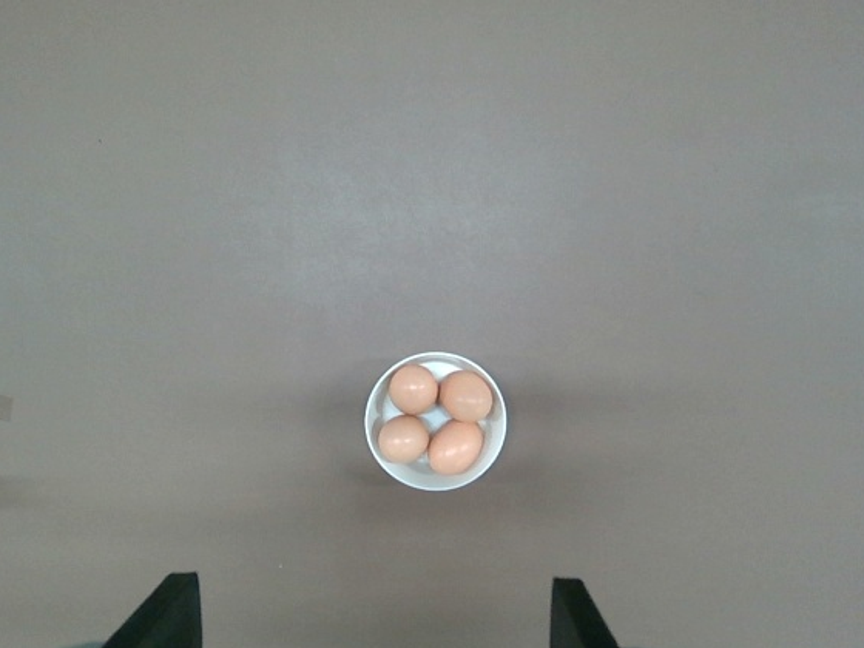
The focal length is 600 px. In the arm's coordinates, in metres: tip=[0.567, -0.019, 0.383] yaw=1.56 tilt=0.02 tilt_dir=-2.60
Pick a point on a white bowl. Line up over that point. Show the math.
White bowl: pixel (442, 363)
Going straight down, the gripper lands at: (407, 403)
Offset right in the image ≈ 0.030 m
Offset up in the image ≈ 0.030 m
Image right, in the arm's axes = (cos(yaw), sin(yaw)) = (cos(1.56), sin(1.56)) = (0.011, 1.000)
Image up, in the arm's axes = (-sin(yaw), cos(yaw)) = (-1.000, 0.011)
Move = offset right × image right + offset up × image up = 0.030 × (0.011, 1.000) + 0.030 × (-1.000, 0.011) = (-0.030, 0.030) m
Goal = tip + move = (0.567, -0.019) + (-0.030, 0.030) = (0.537, 0.011) m
Length of the move = √((-0.030)² + 0.030²) = 0.042 m
Lined up before the move (within 0.02 m)? 0.042 ≥ 0.02, so no
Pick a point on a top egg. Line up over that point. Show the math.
Top egg: pixel (411, 384)
Going straight down, the gripper lands at: (407, 403)
Offset right in the image ≈ 0.003 m
Offset up in the image ≈ 0.016 m
Image right, in the arm's axes = (cos(yaw), sin(yaw)) = (cos(1.56), sin(1.56)) = (0.011, 1.000)
Image up, in the arm's axes = (-sin(yaw), cos(yaw)) = (-1.000, 0.011)
Move = offset right × image right + offset up × image up = 0.003 × (0.011, 1.000) + 0.016 × (-1.000, 0.011) = (-0.016, 0.003) m
Goal = tip + move = (0.567, -0.019) + (-0.016, 0.003) = (0.551, -0.016) m
Length of the move = √((-0.016)² + 0.003²) = 0.016 m
Lined up before the move (within 0.02 m)? 0.016 < 0.02, so yes
